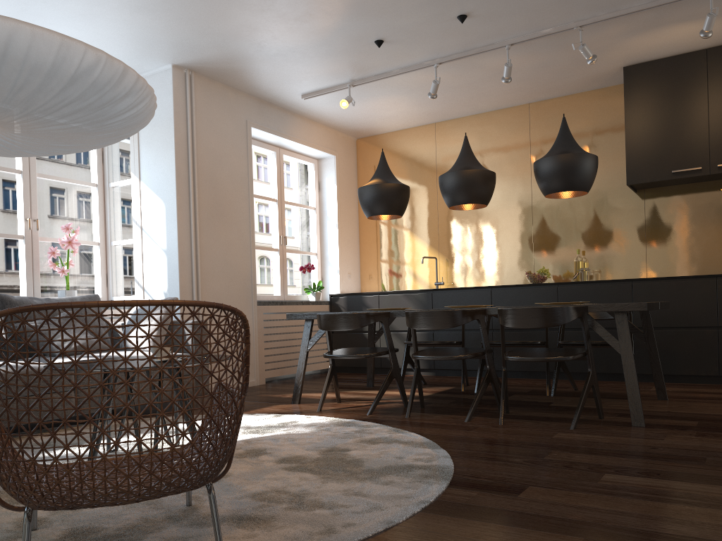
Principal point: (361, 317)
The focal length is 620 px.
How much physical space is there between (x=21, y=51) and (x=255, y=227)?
163ft

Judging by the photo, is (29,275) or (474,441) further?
(29,275)

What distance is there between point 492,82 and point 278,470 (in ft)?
15.0

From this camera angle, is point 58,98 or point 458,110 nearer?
point 58,98

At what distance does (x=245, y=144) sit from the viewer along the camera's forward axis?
19.5ft

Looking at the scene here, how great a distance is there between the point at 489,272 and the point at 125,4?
4.24 m

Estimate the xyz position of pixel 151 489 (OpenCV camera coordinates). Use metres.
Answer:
(-0.54, 0.44, 1.59)

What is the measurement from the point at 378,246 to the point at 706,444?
196 inches

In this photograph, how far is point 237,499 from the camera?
88.5 inches

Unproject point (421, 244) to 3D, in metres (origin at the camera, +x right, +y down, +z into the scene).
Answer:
(0.69, -0.84, 7.17)

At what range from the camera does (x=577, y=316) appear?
3448 millimetres

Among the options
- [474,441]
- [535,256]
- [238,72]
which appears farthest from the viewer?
[535,256]

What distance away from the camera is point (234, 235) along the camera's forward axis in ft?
19.0

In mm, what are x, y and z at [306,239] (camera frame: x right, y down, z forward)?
(-4716, -6755, 53811)

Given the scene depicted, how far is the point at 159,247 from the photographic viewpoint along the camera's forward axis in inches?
210

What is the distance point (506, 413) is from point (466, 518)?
2.04 m

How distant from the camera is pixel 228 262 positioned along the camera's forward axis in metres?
5.71

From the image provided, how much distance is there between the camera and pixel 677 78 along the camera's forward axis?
531cm

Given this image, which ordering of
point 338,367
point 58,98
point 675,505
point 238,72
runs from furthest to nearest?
point 338,367 > point 238,72 > point 58,98 > point 675,505

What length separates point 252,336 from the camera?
234 inches

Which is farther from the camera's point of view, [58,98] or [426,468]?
[426,468]

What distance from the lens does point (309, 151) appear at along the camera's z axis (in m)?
6.98

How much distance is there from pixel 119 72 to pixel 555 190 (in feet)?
9.07
